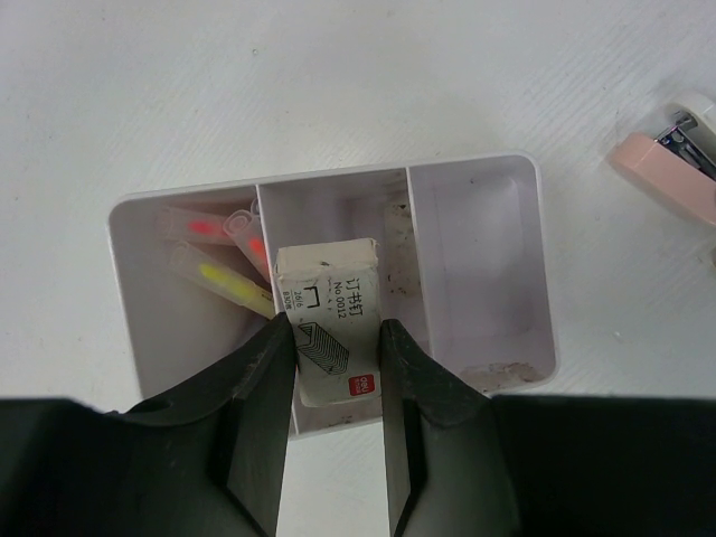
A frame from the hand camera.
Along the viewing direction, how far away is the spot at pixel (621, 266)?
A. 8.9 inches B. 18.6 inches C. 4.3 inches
A
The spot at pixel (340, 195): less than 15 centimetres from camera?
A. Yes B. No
B
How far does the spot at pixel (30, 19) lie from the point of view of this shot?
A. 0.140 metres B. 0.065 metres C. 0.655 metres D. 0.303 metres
D
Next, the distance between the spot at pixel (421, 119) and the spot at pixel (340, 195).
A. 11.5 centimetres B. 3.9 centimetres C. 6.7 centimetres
C
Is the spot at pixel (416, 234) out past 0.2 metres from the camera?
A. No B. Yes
A
